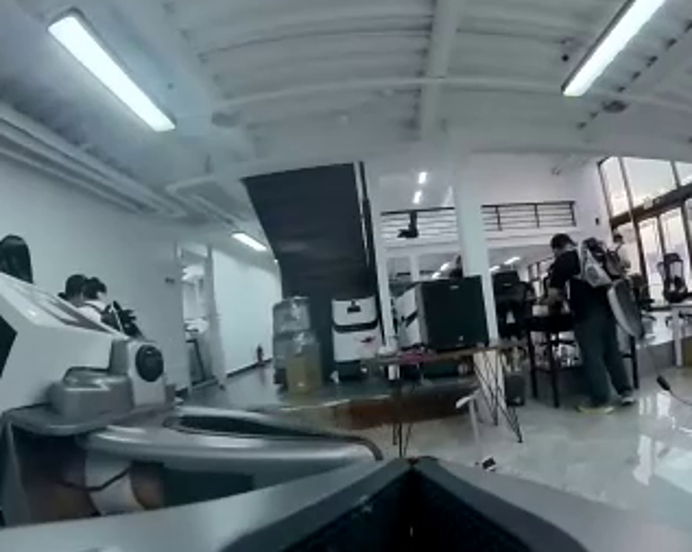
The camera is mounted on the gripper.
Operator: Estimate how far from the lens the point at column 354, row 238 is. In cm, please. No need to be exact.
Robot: Approx. 379 cm.
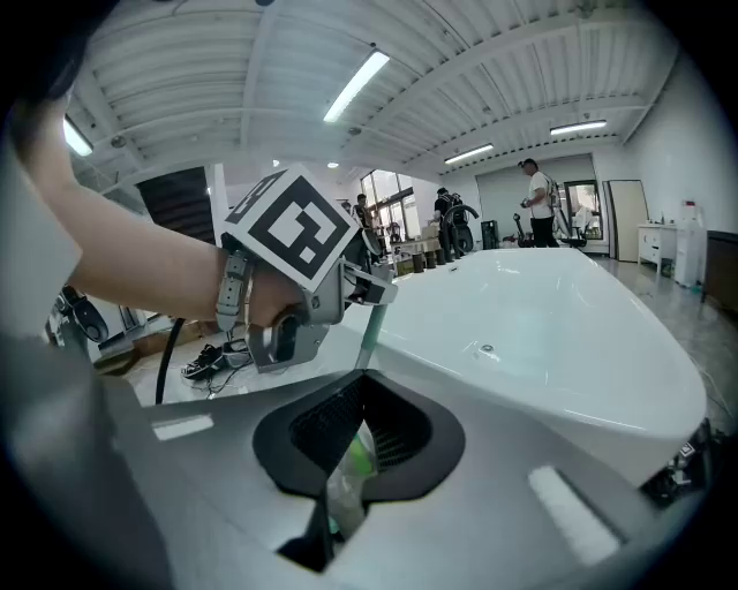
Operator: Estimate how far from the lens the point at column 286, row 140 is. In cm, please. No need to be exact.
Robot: Approx. 209 cm.
